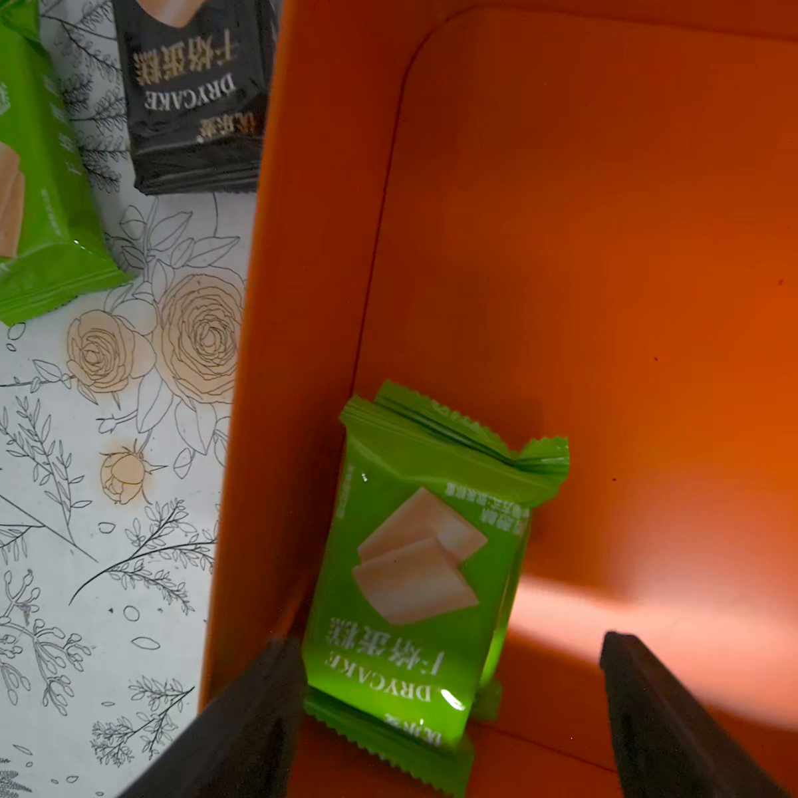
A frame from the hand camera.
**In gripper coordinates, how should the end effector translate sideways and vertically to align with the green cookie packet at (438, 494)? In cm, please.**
To center the green cookie packet at (438, 494) on the tool axis, the gripper moves 0.1 centimeters left and 2.5 centimeters up.

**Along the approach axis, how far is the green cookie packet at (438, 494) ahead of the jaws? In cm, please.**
The green cookie packet at (438, 494) lies ahead of the gripper tips, along the gripper axis, by 1.9 centimeters.

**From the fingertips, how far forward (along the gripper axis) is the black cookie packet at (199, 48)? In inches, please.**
The black cookie packet at (199, 48) lies ahead of the gripper tips, along the gripper axis, by 3.2 inches.

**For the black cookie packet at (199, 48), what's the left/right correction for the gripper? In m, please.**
The lateral offset of the black cookie packet at (199, 48) from the gripper fingertips is 0.065 meters left.

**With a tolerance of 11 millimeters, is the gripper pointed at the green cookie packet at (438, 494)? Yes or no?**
no

